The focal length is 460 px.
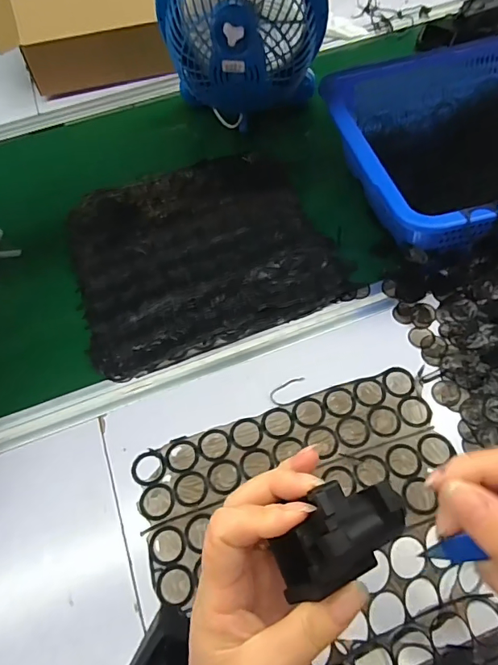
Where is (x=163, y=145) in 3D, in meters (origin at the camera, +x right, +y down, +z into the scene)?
(-0.145, -0.318, 0.789)

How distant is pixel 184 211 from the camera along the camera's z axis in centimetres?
62.4

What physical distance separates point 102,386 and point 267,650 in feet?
1.14

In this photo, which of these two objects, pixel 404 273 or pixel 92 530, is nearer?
pixel 92 530

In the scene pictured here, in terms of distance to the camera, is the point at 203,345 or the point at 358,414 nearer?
the point at 358,414

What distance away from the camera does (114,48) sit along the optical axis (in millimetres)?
810

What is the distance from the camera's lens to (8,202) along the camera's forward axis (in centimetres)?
67.5

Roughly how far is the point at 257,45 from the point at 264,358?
0.41 metres

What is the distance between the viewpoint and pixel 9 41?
78.3 centimetres

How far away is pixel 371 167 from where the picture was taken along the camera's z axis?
0.49 meters

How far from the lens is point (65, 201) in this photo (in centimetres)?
71.5

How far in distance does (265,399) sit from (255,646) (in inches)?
10.87

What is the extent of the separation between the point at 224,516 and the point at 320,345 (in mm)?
300

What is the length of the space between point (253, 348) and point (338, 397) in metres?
0.11

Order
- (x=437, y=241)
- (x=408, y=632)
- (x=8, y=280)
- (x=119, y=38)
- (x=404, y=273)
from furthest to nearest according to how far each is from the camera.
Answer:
(x=119, y=38), (x=8, y=280), (x=404, y=273), (x=437, y=241), (x=408, y=632)

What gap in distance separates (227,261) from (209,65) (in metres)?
0.28

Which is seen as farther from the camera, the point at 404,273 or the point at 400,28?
the point at 400,28

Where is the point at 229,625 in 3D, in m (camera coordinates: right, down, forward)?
(-0.009, 0.139, 0.221)

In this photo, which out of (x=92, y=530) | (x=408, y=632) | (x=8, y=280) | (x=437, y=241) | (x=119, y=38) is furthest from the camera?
(x=119, y=38)

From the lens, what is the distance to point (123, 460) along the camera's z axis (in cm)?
45.4

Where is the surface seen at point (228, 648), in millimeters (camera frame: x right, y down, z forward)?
(-10, 148, 217)

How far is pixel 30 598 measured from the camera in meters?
0.40

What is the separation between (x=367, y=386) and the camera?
18.82 inches
